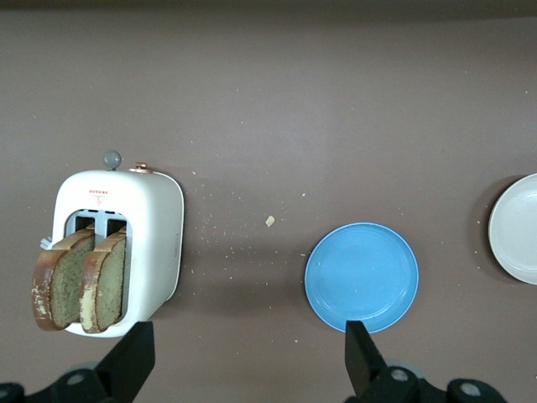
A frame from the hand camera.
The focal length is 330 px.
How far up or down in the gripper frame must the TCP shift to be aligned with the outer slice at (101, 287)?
For the arm to point straight at the outer slice at (101, 287), its up/down shift in the gripper's frame is 4.9 cm down.
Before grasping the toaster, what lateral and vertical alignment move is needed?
The move is 16.1 cm left and 4.7 cm up.
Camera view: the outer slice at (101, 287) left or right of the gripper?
Left, that's it.
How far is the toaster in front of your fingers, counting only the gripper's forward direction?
Still 25.8 cm.
